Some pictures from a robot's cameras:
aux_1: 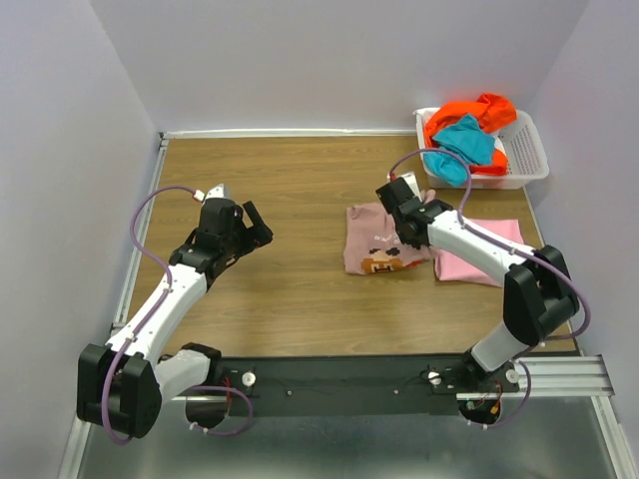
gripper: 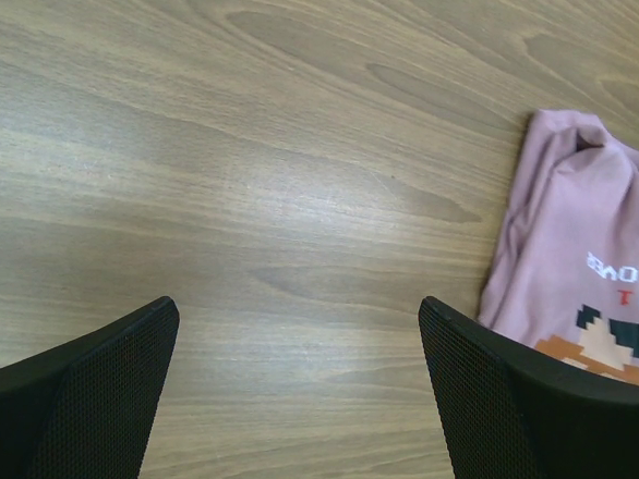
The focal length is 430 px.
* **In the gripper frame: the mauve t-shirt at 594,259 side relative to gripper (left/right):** right
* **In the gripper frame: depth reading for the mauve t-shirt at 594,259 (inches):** 14.6
